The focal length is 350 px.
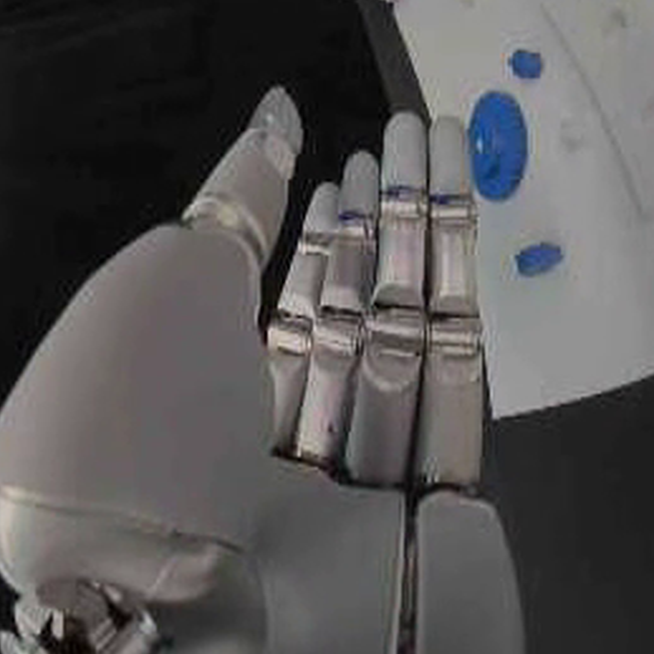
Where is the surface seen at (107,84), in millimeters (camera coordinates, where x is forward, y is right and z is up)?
(716, -592, 544)

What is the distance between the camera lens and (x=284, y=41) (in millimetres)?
813

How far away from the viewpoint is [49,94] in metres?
0.683

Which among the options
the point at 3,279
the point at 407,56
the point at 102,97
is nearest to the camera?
the point at 407,56

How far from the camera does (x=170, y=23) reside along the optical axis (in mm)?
779

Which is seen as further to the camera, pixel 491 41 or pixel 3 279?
pixel 3 279

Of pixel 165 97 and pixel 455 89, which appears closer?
pixel 455 89

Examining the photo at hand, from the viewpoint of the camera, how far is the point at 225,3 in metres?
0.820

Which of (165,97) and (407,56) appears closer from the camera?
(407,56)

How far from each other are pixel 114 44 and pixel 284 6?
539 millimetres

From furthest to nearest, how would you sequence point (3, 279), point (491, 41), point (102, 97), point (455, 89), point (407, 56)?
point (102, 97) → point (3, 279) → point (407, 56) → point (455, 89) → point (491, 41)

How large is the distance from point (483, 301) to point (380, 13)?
1.220 ft

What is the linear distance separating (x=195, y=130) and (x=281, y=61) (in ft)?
0.933

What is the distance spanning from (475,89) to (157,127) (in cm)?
75.7

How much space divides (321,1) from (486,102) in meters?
0.943

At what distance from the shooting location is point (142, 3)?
0.782 m

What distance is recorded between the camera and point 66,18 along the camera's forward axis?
73.6 cm

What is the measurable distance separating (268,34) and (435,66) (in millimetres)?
733

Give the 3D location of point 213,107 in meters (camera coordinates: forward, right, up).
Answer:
(0.744, -0.266, 0.438)

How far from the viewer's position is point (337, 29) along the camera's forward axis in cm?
83.9

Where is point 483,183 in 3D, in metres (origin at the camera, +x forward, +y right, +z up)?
(0.236, 0.118, 0.077)

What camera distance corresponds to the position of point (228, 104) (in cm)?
75.1

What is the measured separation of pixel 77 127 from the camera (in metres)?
0.682
